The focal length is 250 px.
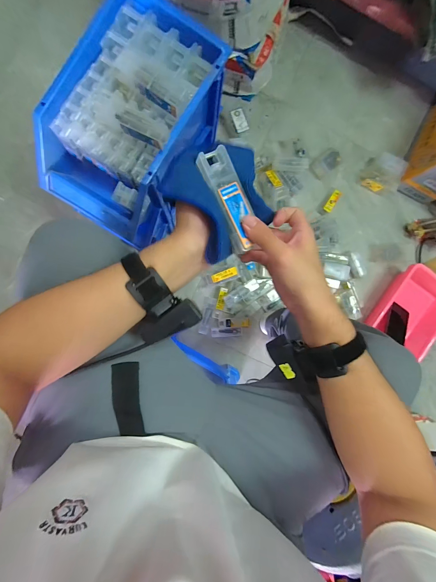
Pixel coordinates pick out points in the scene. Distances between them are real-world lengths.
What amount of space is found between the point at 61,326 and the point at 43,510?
14.8cm

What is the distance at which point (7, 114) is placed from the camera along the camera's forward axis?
73.4 cm

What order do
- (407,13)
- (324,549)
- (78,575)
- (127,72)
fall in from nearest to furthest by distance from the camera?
1. (78,575)
2. (127,72)
3. (324,549)
4. (407,13)

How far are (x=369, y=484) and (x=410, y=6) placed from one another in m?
1.02

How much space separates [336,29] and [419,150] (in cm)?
45.0

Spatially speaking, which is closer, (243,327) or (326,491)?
(326,491)

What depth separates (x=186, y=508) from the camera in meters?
0.24

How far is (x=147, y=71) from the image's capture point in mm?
394

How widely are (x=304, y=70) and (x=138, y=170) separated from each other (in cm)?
79.0

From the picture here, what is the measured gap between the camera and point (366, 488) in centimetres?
27.0

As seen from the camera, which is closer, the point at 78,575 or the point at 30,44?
the point at 78,575

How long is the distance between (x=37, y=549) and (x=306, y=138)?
1.04 m

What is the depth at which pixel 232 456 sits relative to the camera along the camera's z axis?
339 mm

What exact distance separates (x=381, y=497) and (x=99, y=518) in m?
0.27

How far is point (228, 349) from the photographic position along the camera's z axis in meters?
0.83

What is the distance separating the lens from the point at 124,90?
1.386 ft

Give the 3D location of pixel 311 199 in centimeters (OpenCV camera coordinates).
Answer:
(30.4, -29.7, 82.7)

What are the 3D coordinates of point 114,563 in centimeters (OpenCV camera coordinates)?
(-7.3, 19.3, 17.5)

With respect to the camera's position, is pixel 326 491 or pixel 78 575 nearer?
pixel 78 575

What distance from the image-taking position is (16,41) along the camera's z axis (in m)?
0.78

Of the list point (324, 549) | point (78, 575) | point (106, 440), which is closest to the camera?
point (78, 575)

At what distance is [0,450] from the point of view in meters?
0.20

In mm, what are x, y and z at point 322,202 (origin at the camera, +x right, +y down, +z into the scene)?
(339, -287, 825)
